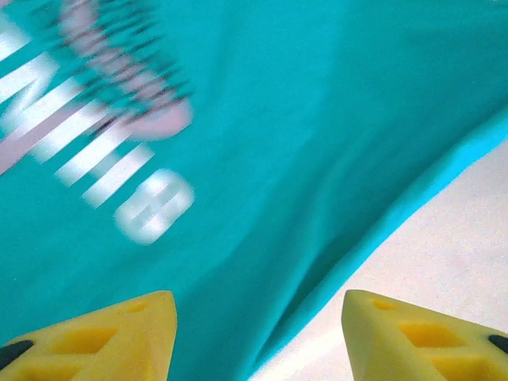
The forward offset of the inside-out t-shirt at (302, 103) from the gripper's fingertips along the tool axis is 14.3 cm.
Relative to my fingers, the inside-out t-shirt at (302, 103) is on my right.
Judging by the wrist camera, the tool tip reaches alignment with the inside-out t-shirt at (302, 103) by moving up.
